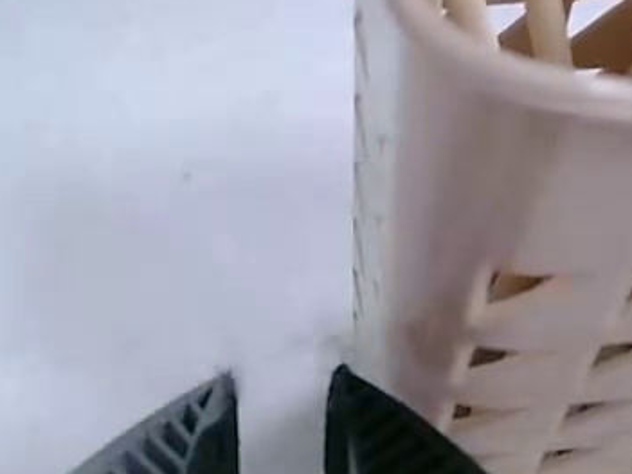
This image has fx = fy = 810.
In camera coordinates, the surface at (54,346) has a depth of 240 mm.
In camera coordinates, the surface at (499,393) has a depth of 117 mm.
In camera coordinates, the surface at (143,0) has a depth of 348 mm.
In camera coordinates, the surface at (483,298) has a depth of 100 mm.
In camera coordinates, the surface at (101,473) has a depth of 102 mm.
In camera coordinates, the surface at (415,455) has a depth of 110 mm.
